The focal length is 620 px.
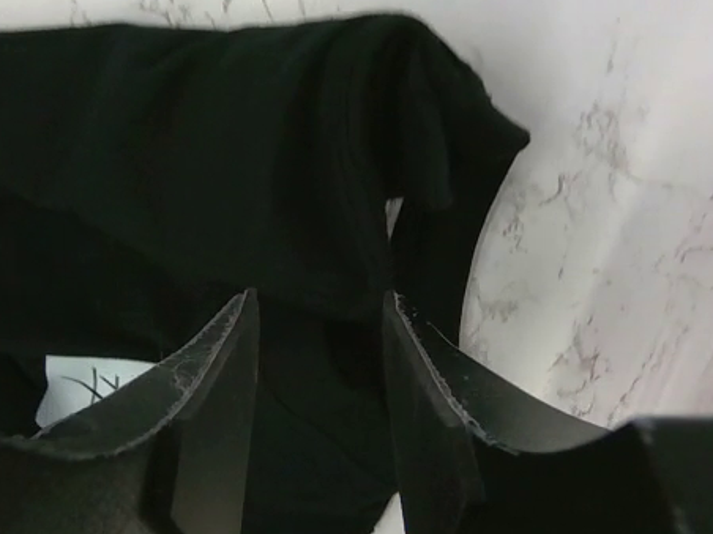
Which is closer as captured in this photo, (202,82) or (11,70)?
(202,82)

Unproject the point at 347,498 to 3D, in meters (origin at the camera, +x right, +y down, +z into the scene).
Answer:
(-0.003, 0.082, 0.224)

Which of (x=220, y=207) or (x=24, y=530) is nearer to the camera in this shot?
(x=24, y=530)

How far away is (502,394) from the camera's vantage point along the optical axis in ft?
0.292

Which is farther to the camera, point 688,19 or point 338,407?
point 688,19

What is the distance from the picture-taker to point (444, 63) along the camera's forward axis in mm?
171

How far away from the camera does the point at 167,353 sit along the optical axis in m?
0.245

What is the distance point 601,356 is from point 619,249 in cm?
4.1

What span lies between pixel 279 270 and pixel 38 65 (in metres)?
0.132

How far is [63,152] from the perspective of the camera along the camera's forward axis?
215 mm

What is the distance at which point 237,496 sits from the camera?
116 mm

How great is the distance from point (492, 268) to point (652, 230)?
0.060 m

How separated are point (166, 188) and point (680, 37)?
7.78 inches

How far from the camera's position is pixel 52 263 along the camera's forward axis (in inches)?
9.72

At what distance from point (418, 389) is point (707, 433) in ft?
0.199

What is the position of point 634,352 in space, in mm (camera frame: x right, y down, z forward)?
(105, 32, 239)

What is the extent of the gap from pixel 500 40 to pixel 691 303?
12.3 cm

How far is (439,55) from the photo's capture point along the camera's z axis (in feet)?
0.561

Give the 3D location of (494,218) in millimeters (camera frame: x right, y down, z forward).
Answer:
(53, -19, 241)

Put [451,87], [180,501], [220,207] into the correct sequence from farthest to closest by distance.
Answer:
[220,207], [451,87], [180,501]

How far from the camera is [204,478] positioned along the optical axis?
0.086m

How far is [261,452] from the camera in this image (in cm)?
21.4

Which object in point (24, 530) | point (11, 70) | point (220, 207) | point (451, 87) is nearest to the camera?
point (24, 530)
